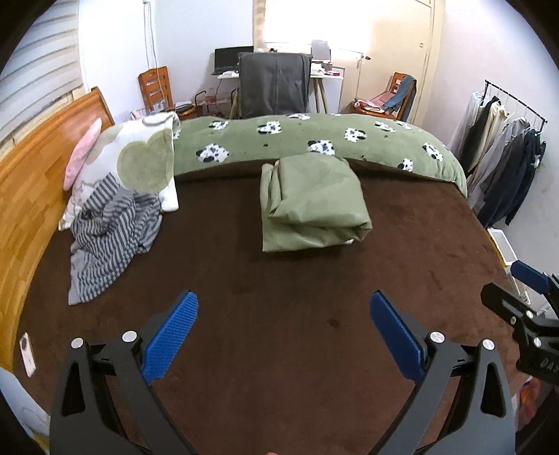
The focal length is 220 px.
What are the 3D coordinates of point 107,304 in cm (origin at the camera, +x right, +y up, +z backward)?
(-47.6, -19.9, -42.4)

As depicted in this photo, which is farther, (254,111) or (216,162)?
(254,111)

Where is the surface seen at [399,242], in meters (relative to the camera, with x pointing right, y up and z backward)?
(0.370, -0.032, -0.596)

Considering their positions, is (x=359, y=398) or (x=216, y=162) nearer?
(x=359, y=398)

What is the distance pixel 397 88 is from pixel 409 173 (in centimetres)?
150.8

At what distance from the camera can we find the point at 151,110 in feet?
4.837

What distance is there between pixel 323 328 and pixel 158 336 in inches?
16.84

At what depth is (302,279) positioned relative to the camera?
518mm

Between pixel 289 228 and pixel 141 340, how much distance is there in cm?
46.4

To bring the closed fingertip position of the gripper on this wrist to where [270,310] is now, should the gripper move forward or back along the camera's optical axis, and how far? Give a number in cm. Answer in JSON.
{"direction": "forward", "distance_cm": 33.3}

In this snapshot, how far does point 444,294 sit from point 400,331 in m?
0.592

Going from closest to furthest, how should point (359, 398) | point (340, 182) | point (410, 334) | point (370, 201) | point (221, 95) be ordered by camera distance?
point (410, 334) < point (359, 398) < point (340, 182) < point (370, 201) < point (221, 95)

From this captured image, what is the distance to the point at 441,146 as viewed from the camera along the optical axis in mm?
823

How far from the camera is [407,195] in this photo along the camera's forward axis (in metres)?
0.747

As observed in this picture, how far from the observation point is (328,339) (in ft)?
1.371

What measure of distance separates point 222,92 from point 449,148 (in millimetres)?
1973

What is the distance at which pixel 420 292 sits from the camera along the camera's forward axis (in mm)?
481

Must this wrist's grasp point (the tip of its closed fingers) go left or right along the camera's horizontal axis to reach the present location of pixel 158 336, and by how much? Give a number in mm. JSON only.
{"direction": "left", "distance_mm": 50}

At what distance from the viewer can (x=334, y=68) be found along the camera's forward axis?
5.231 ft

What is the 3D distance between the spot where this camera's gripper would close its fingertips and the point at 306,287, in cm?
39.2

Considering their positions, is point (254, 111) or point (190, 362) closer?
point (190, 362)

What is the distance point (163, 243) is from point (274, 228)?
0.342 meters

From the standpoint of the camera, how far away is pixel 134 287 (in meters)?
0.473

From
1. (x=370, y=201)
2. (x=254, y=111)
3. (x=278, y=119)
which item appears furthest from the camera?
(x=254, y=111)

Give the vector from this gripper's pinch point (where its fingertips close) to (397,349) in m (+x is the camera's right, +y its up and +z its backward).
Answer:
(0.052, -0.017, 0.056)

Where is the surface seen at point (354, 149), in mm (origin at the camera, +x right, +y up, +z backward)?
(278, 311, -736)

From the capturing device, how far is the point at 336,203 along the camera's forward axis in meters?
0.505
